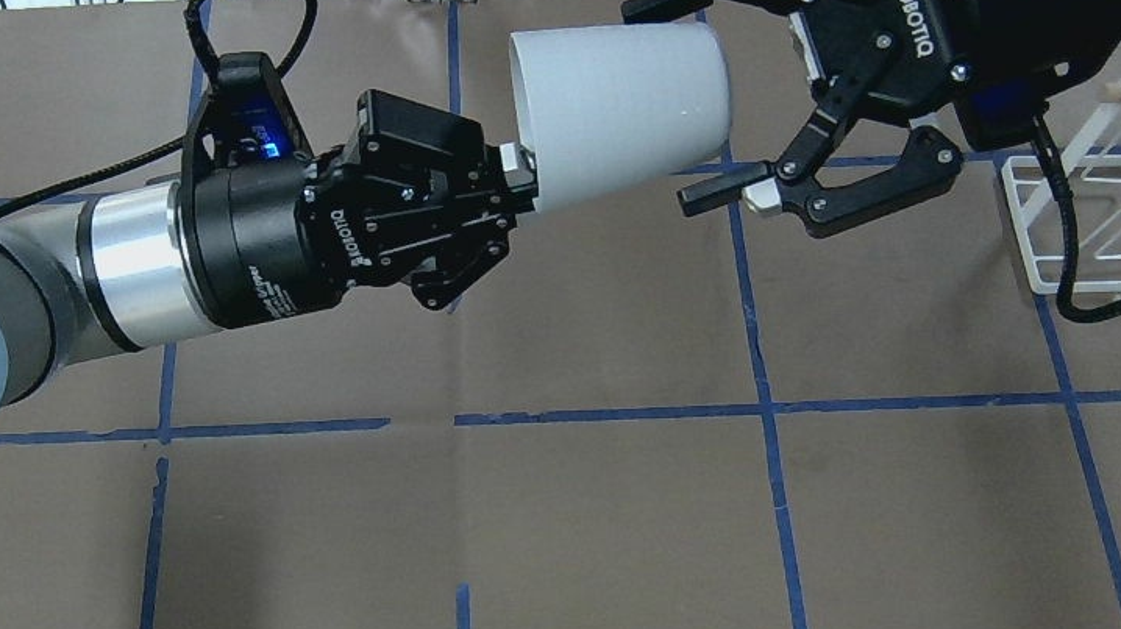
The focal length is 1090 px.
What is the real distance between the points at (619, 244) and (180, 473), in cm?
42.0
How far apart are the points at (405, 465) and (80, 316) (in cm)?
39.6
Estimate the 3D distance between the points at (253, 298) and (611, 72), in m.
0.187
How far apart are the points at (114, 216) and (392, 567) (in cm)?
40.7
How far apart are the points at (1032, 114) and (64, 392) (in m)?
0.726
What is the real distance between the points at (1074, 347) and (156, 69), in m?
0.846
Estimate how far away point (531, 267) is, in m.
0.942
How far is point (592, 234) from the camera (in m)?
0.951
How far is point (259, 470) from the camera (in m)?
0.873
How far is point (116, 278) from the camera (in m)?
0.497
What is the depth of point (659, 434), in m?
0.868
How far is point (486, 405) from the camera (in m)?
0.891
